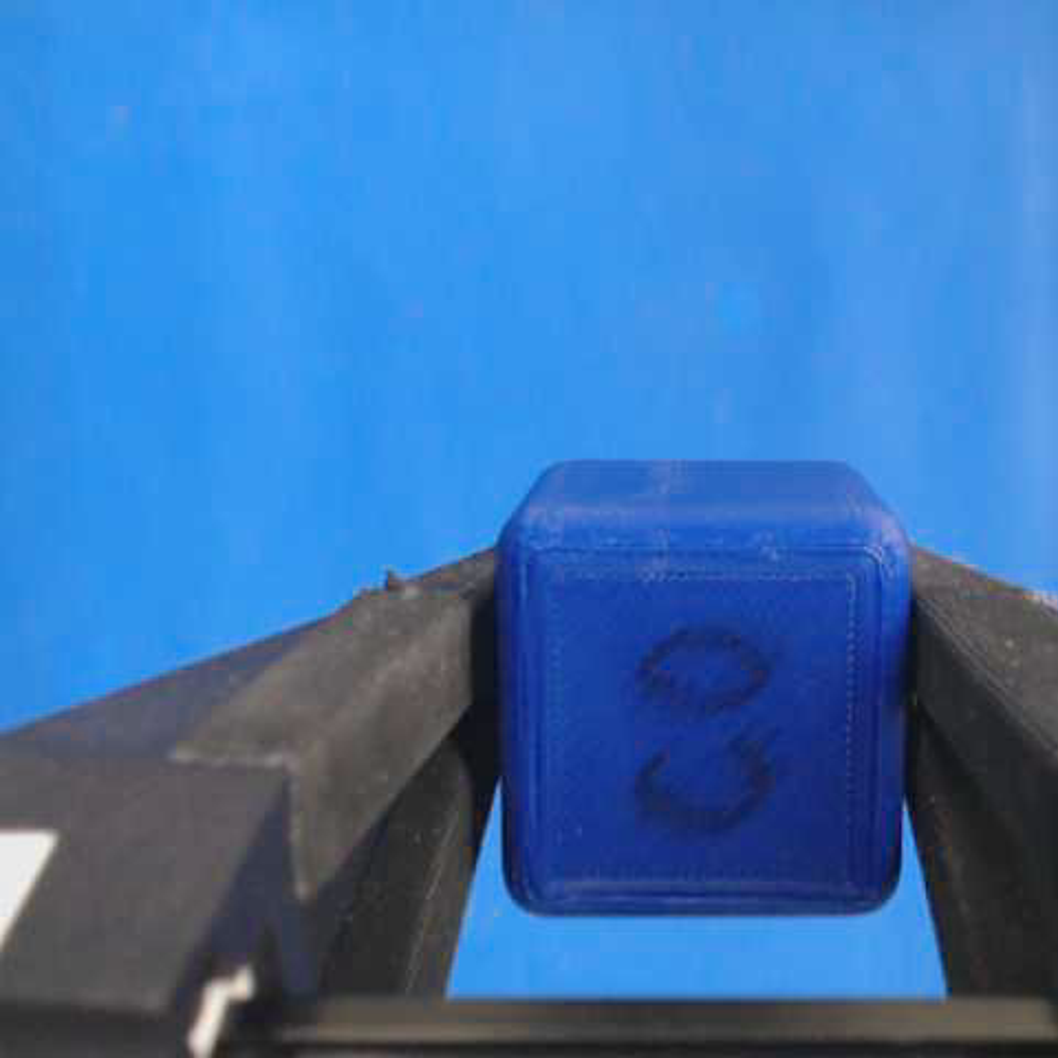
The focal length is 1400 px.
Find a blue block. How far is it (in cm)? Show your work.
Position in the image: (706, 686)
Edge pixels: (499, 688), (904, 688)
Apparent size = 904 - 499 = 405 px
Actual size: about 3.8 cm
Depth = focal length * actual size / apparent size = 1400 * 3.8 / 405 = 13.1 cm
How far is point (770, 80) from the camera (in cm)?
37.6
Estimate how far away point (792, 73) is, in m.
0.376
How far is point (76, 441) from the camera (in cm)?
37.8
